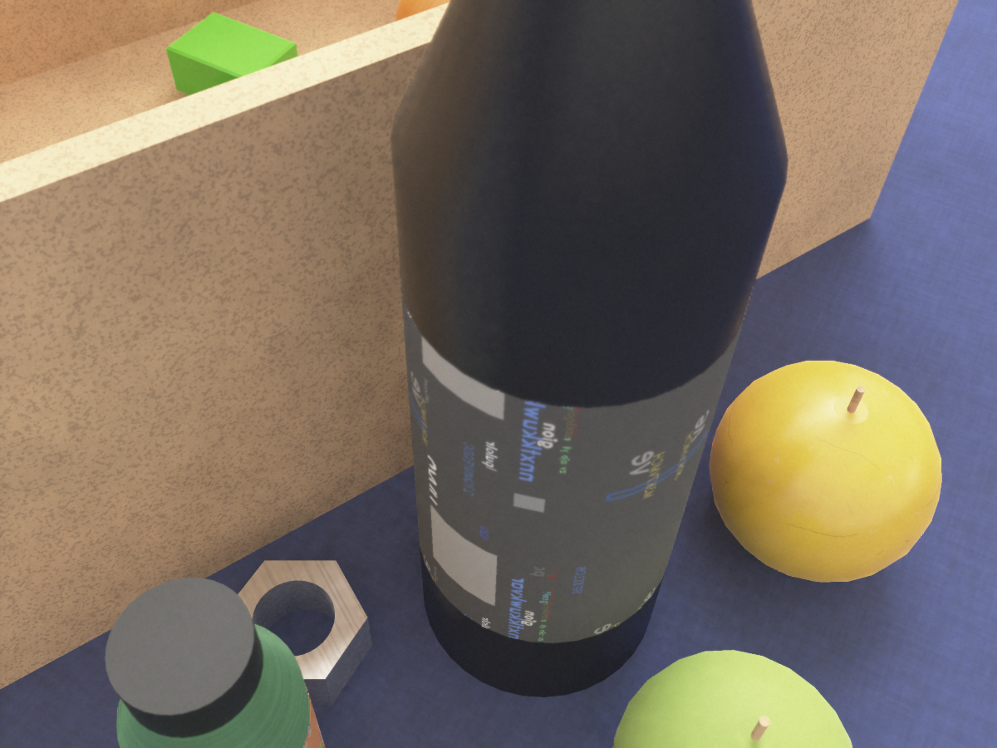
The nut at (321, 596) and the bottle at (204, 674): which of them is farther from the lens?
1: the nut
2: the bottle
1
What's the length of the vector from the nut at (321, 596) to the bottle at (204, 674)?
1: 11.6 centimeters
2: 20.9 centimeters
1
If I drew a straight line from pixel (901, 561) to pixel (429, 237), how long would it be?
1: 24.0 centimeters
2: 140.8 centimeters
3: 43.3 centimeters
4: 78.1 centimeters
1
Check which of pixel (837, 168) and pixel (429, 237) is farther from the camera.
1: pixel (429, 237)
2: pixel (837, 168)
2
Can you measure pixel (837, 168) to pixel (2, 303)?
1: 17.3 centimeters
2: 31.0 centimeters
2
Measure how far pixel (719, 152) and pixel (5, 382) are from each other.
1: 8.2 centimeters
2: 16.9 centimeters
2
